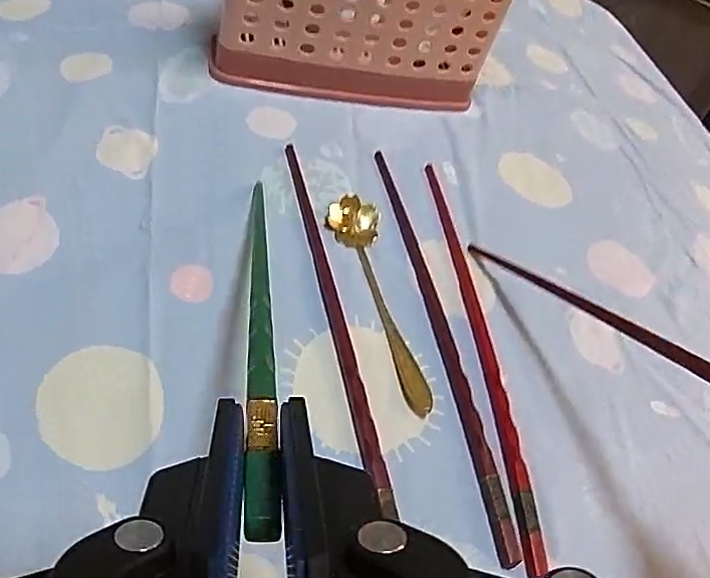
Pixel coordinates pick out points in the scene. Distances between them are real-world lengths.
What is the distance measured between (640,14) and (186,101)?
0.90 metres

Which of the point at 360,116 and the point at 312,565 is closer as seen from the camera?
the point at 312,565

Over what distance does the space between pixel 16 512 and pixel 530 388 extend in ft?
0.75

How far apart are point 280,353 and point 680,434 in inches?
8.52

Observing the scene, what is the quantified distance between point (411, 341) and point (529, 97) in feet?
0.91

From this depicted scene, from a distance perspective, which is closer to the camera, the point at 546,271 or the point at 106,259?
the point at 106,259

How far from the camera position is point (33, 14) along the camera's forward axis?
0.37 metres

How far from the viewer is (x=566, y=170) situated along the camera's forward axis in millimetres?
412

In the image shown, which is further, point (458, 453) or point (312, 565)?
point (458, 453)

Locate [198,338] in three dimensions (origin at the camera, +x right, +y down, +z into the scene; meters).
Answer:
(-0.065, 0.021, 0.254)

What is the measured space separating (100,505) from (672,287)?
0.35m

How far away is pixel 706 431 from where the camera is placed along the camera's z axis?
0.30 m

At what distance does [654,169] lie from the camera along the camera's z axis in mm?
452

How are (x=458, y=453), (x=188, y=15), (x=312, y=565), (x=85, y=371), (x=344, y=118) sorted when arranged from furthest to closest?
1. (x=188, y=15)
2. (x=344, y=118)
3. (x=458, y=453)
4. (x=85, y=371)
5. (x=312, y=565)

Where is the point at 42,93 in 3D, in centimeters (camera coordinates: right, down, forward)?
(-18.3, -11.6, 32.0)

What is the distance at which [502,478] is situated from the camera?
253mm

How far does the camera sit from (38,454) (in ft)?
0.66

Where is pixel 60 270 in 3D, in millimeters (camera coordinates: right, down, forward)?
(-130, -7, 253)

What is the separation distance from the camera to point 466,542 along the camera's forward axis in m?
0.23

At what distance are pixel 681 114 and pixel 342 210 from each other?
438 mm

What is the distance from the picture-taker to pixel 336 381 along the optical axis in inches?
10.24

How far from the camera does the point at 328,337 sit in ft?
0.90

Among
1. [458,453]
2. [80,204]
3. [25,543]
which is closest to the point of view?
[25,543]
